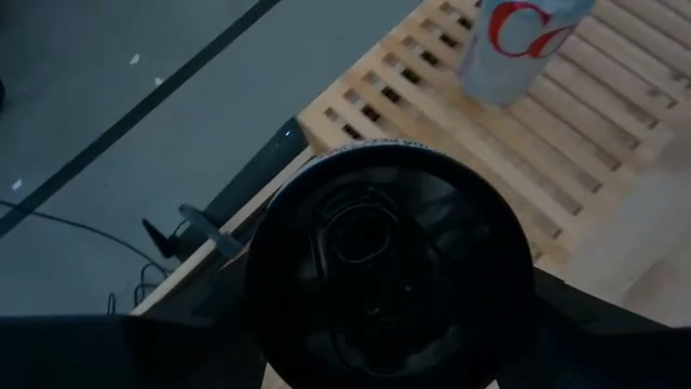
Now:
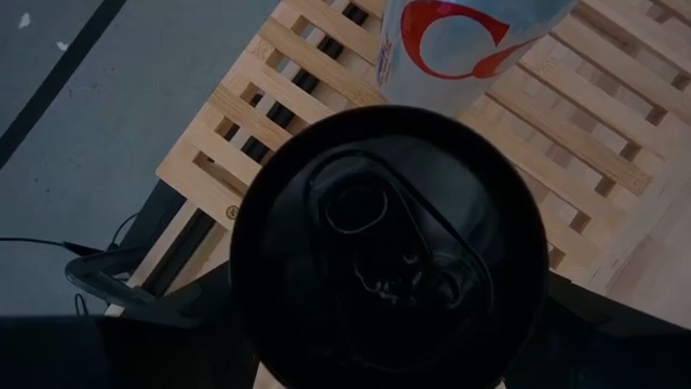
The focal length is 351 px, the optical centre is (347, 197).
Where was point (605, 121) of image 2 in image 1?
[613, 122]
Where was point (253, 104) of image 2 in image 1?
[371, 83]
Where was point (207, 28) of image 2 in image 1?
[278, 84]
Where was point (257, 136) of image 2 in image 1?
[372, 105]
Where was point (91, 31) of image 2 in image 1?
[183, 75]
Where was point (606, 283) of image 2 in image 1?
[623, 296]
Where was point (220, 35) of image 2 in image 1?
[288, 91]
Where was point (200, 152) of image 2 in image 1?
[330, 108]
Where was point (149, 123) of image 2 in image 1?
[212, 154]
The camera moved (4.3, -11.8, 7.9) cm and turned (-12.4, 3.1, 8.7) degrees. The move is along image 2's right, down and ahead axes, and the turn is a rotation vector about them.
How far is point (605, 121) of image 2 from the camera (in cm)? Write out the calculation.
Same point in image 1: (613, 122)
Lens distortion: small
Without the rotation = (613, 122) rotated by (12.4, -3.1, -8.7) degrees = (585, 1)
Parallax in y = 1 − 121 = -120 px
Pixels from centre = 1 − 197 = -196 px
Depth = (focal length × move down − pixels from centre × move ahead) ÷ parallax = (351 × (-11.8) − (-196) × 7.9) ÷ (-120) = (-4141.8 − (-1548.4)) ÷ (-120) = -2593.4 ÷ (-120) = 21.6 cm
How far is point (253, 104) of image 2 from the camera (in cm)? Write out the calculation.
Same point in image 1: (371, 83)
Lens distortion: small
Without the rotation = (371, 83) rotated by (12.4, -3.1, -8.7) degrees = (328, -10)
Parallax in y = -10 − 104 = -114 px
Pixels from centre = -10 − 197 = -207 px
Depth = (focal length × move down − pixels from centre × move ahead) ÷ parallax = (351 × (-11.8) − (-207) × 7.9) ÷ (-114) = (-4141.8 − (-1635.3)) ÷ (-114) = -2506.5 ÷ (-114) = 22.0 cm
